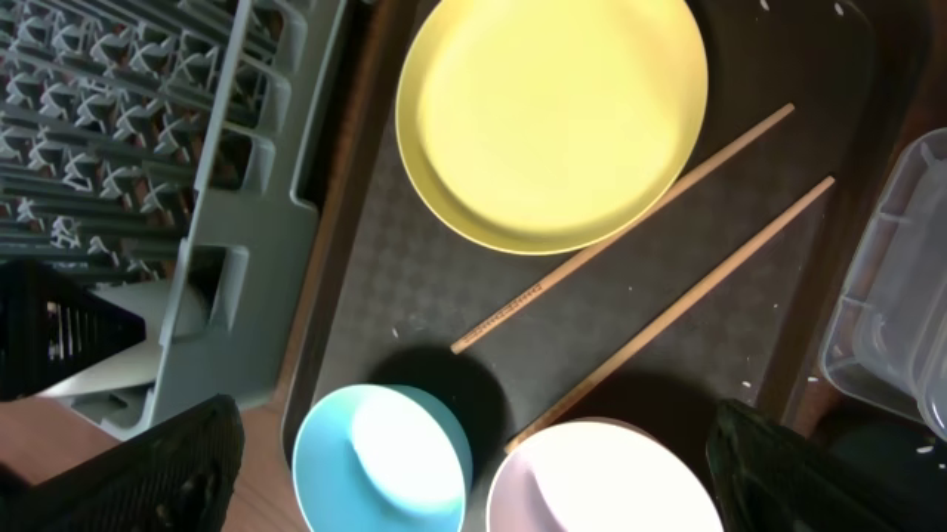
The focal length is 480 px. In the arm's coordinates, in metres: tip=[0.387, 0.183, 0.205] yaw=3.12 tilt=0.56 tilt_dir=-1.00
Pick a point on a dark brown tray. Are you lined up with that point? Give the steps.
Dark brown tray: pixel (412, 285)
Going straight down, the gripper lands at: (586, 331)
Offset right in the image: about -0.117 m
Offset up in the image: about 0.026 m
Image right, in the arm's axes = (cos(yaw), sin(yaw)) = (cos(3.12), sin(3.12)) = (-1.000, 0.022)
Image up, in the arm's axes = (-sin(yaw), cos(yaw)) = (-0.022, -1.000)
Move = offset right * image right + offset up * image up = -0.117 * (-1.000, 0.022) + 0.026 * (-0.022, -1.000) = (0.116, -0.029) m
Target = tip + move = (0.387, 0.183) + (0.116, -0.029) = (0.503, 0.154) m
Length of the move = sqrt(0.116^2 + (-0.029)^2) = 0.120 m
Lined up (within 0.02 m)? 0.120 >= 0.02, so no
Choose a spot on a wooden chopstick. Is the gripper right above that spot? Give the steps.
Wooden chopstick: pixel (761, 127)
Going straight down, the gripper lands at: (586, 331)
Offset right in the image: about 0.095 m
Offset up in the image: about 0.114 m
Image right, in the arm's axes = (cos(yaw), sin(yaw)) = (cos(3.12), sin(3.12)) = (-1.000, 0.022)
Image up, in the arm's axes = (-sin(yaw), cos(yaw)) = (-0.022, -1.000)
Move = offset right * image right + offset up * image up = 0.095 * (-1.000, 0.022) + 0.114 * (-0.022, -1.000) = (-0.098, -0.112) m
Target = tip + move = (0.387, 0.183) + (-0.098, -0.112) = (0.289, 0.071) m
Length of the move = sqrt((-0.098)^2 + (-0.112)^2) = 0.149 m
Lined up (within 0.02 m)? 0.149 >= 0.02, so no
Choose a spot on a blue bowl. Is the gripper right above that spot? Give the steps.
Blue bowl: pixel (382, 463)
Going straight down, the gripper lands at: (586, 331)
Offset right in the image: about -0.140 m
Offset up in the image: about -0.099 m
Image right, in the arm's axes = (cos(yaw), sin(yaw)) = (cos(3.12), sin(3.12)) = (-1.000, 0.022)
Image up, in the arm's axes = (-sin(yaw), cos(yaw)) = (-0.022, -1.000)
Move = offset right * image right + offset up * image up = -0.140 * (-1.000, 0.022) + (-0.099) * (-0.022, -1.000) = (0.142, 0.096) m
Target = tip + move = (0.387, 0.183) + (0.142, 0.096) = (0.529, 0.279) m
Length of the move = sqrt(0.142^2 + 0.096^2) = 0.171 m
Lined up (within 0.02 m)? 0.171 >= 0.02, so no
